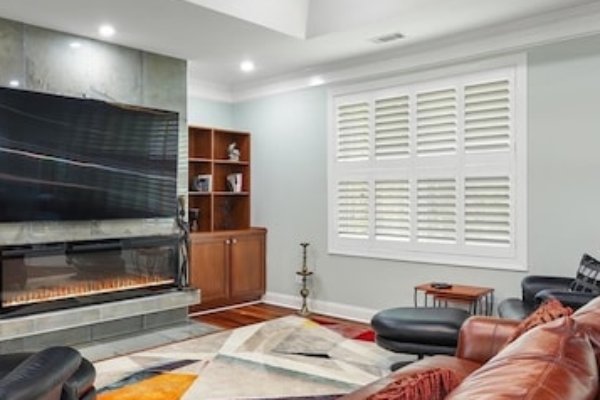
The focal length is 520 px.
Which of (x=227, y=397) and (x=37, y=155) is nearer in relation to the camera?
(x=227, y=397)

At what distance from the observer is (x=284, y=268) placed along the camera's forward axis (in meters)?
6.25

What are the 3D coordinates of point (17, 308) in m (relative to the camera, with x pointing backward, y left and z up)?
(-3.83, 2.23, -0.86)

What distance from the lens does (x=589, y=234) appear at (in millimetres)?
4459

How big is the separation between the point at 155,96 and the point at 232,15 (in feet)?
4.35

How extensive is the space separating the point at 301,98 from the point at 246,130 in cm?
92

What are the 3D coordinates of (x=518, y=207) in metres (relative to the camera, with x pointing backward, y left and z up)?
(-4.73, -1.77, -0.06)

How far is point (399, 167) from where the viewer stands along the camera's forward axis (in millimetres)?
5386

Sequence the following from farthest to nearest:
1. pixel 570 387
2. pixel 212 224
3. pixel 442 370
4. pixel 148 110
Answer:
pixel 212 224
pixel 148 110
pixel 442 370
pixel 570 387

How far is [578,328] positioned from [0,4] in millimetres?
3901

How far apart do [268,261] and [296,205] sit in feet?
2.65

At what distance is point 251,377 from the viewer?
11.8 ft

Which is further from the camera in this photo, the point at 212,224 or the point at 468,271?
the point at 212,224

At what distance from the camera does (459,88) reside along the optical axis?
5.04 m

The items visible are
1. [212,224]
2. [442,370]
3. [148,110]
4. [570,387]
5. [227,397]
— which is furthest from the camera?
[212,224]

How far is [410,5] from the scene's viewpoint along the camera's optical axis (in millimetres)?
4172

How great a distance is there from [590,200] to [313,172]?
8.56 ft

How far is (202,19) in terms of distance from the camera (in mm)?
4070

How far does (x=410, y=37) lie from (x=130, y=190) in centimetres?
287

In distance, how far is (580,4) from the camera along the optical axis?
435cm

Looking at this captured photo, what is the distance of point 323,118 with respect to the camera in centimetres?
593

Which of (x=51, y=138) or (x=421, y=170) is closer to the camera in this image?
(x=51, y=138)

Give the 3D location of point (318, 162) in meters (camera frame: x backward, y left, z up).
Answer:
(-5.98, -0.17, 0.42)
